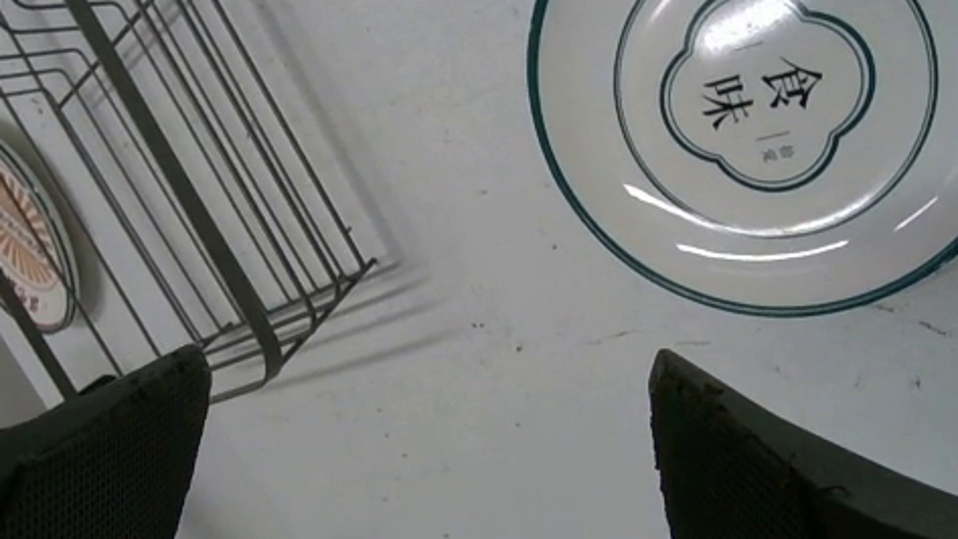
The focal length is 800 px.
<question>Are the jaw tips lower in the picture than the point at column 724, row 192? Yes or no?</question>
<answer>yes</answer>
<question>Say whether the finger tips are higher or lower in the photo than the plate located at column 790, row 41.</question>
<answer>lower</answer>
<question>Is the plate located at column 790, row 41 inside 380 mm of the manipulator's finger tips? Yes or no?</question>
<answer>yes</answer>
